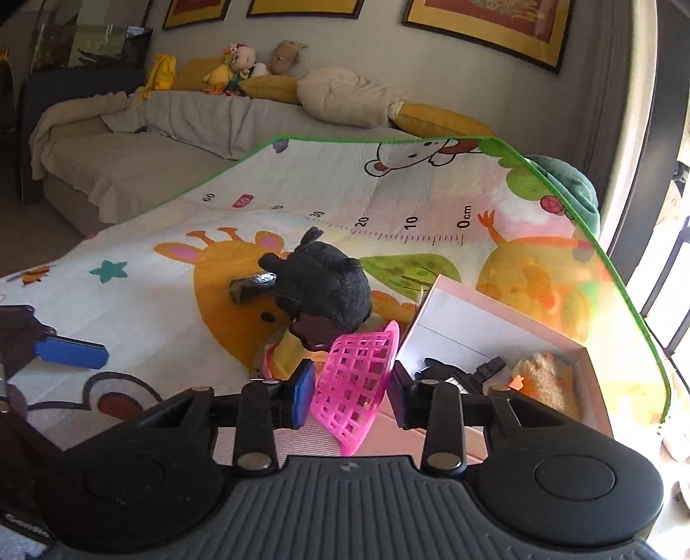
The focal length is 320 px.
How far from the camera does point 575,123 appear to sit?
915 millimetres

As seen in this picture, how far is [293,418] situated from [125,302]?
0.792ft

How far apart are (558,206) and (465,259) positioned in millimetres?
189

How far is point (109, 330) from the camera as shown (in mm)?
215

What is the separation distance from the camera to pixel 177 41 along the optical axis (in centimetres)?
143.9

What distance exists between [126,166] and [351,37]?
110.7 cm

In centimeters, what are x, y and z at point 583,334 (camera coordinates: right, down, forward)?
(31.9, 5.9, 35.1)

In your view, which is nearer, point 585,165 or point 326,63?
point 585,165

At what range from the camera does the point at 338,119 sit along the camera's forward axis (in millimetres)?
1038

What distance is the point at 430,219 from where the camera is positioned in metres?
0.547

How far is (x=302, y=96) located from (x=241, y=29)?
2.955ft

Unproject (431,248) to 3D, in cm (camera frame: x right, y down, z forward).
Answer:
(13.8, -7.2, 52.1)

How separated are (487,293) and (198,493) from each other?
460 millimetres

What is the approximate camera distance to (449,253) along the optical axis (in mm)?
499

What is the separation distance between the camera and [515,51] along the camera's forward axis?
893mm

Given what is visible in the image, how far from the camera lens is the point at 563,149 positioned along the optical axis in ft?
3.206

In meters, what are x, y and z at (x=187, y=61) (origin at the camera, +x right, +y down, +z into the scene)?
(-1.019, -1.456, 1.456)

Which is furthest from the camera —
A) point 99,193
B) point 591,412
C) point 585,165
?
point 99,193

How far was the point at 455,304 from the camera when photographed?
33.1 centimetres

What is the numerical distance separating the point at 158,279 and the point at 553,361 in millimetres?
423

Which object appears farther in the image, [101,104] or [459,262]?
[101,104]

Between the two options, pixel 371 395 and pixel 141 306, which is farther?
pixel 141 306

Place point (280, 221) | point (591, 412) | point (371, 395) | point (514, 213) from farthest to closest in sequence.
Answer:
point (280, 221) → point (514, 213) → point (591, 412) → point (371, 395)
